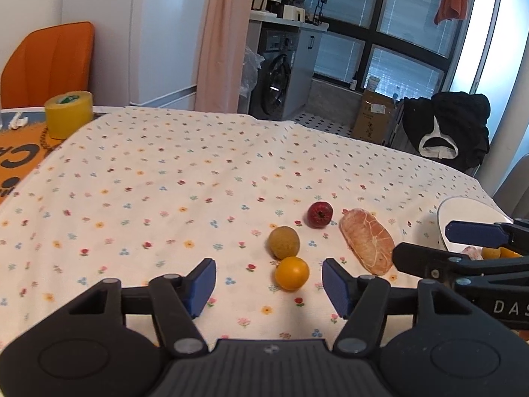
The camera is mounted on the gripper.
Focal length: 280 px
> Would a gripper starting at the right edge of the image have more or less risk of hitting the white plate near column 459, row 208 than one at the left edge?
more
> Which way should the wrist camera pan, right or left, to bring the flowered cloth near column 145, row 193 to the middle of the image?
left
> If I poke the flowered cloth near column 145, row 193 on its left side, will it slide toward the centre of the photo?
yes
